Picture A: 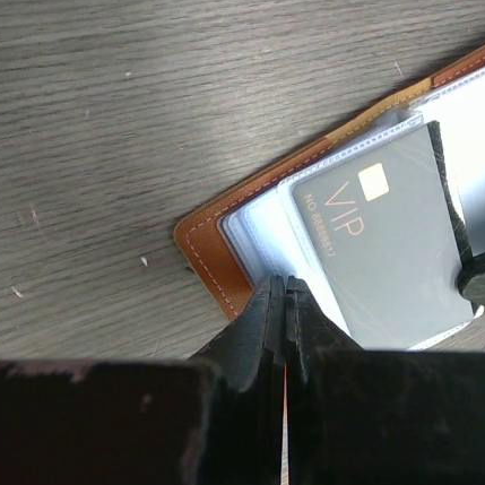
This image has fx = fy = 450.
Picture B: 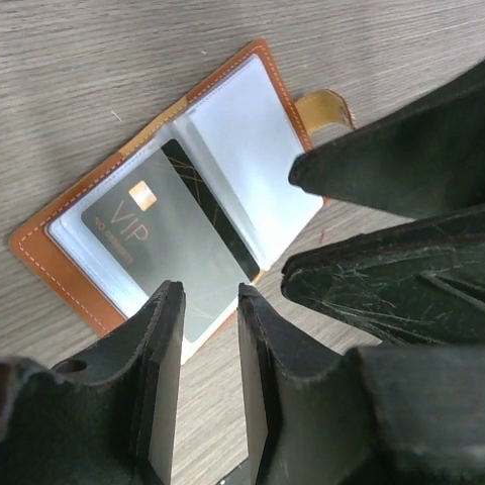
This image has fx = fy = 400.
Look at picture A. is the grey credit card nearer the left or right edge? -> Right.
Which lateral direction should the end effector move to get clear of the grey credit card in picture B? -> Right.
